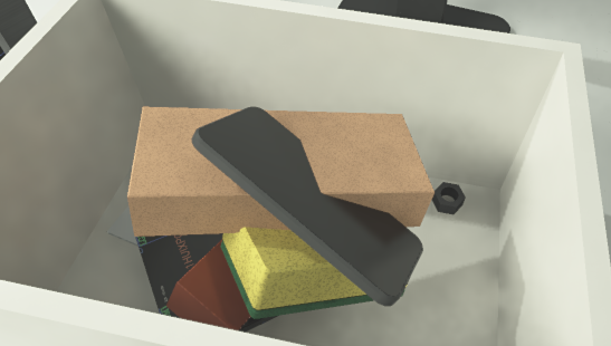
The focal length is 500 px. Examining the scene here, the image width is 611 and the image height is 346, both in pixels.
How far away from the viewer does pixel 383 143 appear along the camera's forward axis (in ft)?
1.09

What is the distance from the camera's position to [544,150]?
33.8 cm

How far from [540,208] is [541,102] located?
93 mm

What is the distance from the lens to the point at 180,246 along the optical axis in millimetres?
430

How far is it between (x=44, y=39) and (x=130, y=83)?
114mm

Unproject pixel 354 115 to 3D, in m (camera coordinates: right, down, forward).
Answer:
(0.036, -0.041, 0.352)

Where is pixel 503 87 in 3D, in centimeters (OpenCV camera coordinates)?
(15.3, -6.6, 37.0)

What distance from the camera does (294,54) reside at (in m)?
0.40

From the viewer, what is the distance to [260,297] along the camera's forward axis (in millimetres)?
283

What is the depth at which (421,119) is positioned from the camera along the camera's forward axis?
1.377ft

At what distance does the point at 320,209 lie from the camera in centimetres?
28.2

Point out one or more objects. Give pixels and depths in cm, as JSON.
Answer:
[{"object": "box", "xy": [333, 151], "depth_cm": 32.2}, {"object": "nut", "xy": [450, 192], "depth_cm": 45.8}, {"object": "phone", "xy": [305, 208], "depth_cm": 27.6}]

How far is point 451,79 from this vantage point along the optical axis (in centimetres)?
37.7
